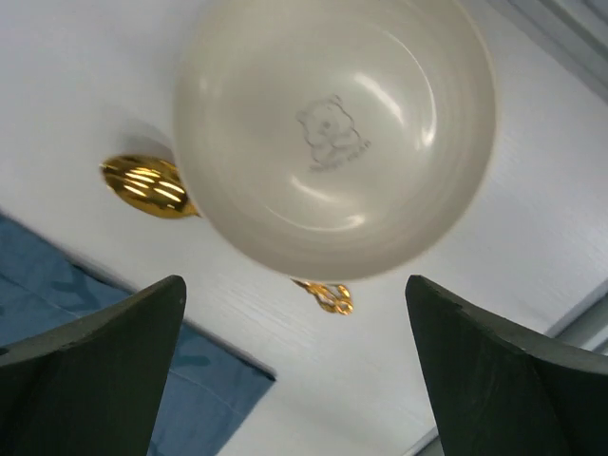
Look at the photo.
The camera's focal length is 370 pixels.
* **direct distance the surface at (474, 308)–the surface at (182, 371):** 11.2 in
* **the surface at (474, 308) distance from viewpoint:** 4.2 in
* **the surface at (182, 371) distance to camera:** 12.8 in
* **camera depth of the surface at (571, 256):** 10.5 in
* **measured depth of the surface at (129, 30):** 9.3 in
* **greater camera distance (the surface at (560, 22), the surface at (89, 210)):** the surface at (89, 210)
